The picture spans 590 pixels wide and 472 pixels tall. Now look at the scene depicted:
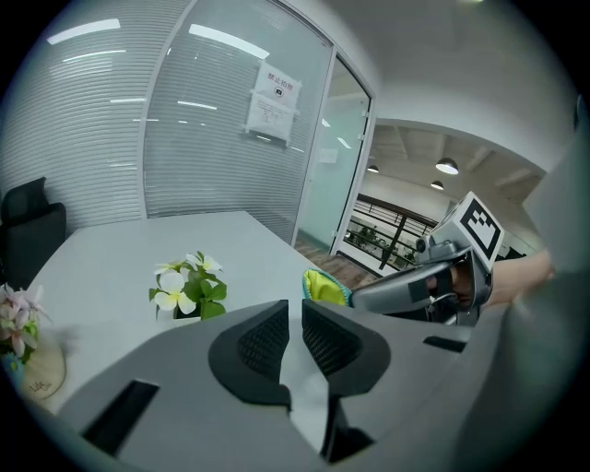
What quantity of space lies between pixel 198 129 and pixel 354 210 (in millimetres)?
2202

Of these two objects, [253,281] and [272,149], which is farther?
[272,149]

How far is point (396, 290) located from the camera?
0.340 feet

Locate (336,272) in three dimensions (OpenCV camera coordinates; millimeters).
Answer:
(571, 538, 1798)

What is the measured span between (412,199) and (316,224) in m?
3.20

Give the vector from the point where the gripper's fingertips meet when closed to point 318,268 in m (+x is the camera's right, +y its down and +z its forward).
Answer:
(0.077, 0.070, 0.353)

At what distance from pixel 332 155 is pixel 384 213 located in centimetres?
119.1

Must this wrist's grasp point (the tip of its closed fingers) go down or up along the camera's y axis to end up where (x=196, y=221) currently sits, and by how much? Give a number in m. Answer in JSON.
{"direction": "up", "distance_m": 0.107}

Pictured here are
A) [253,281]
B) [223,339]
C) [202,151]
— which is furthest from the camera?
[202,151]

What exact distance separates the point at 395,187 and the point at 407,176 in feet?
1.67

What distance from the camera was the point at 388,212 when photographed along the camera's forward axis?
186.8 centimetres

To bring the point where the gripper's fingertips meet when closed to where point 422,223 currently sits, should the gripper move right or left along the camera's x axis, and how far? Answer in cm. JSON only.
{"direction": "right", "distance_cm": 163.3}

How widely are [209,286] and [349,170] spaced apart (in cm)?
205.9

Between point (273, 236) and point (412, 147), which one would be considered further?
point (412, 147)

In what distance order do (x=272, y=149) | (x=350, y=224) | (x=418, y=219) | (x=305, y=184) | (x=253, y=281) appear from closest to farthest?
1. (x=253, y=281)
2. (x=272, y=149)
3. (x=305, y=184)
4. (x=418, y=219)
5. (x=350, y=224)

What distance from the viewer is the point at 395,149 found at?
2814 mm

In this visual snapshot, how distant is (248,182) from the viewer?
2.760 feet

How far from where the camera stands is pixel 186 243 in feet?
1.39

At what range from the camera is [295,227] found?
1.32m

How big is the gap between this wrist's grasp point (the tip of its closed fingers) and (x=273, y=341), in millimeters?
43

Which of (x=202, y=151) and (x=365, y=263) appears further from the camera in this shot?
(x=365, y=263)

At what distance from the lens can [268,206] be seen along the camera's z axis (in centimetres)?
102.5

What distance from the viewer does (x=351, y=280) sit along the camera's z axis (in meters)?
1.68

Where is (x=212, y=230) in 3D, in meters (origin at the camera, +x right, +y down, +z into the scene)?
(-0.352, -0.012, 0.553)

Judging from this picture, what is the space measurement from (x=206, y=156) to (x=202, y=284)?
0.74 metres

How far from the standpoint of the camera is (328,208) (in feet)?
6.83

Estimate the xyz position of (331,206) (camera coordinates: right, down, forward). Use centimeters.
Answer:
(56.9, -40.6, 204.5)
